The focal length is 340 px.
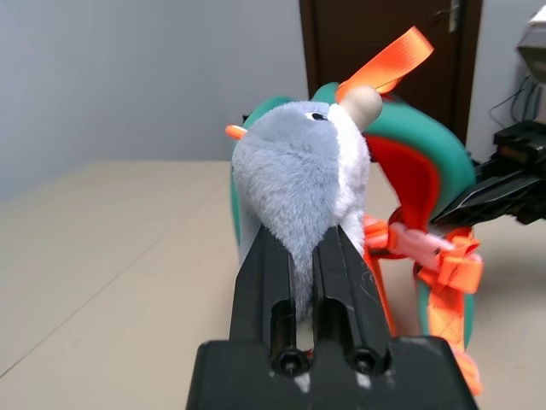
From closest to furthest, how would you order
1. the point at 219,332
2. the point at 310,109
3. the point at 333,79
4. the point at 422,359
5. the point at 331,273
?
the point at 422,359, the point at 331,273, the point at 310,109, the point at 219,332, the point at 333,79

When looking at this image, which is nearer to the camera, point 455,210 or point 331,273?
point 331,273

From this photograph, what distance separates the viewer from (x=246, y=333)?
0.08 m

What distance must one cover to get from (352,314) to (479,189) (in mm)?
206

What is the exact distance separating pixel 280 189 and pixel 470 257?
18.6 cm

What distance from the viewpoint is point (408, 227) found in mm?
262

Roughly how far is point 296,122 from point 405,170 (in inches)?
5.17

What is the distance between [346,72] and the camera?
84.14 inches

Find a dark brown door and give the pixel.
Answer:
(375, 43)

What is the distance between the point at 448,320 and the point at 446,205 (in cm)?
8.3

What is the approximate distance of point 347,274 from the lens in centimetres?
9.3

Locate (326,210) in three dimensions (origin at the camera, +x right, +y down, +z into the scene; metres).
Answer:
(0.017, 0.001, 0.111)

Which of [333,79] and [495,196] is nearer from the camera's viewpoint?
[495,196]

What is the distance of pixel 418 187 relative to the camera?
232 millimetres

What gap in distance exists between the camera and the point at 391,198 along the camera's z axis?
677 millimetres

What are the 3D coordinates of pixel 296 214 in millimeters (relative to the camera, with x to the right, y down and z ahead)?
(7, 3, 108)

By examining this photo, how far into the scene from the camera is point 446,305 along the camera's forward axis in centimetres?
24.3

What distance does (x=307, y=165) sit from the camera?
0.11 m
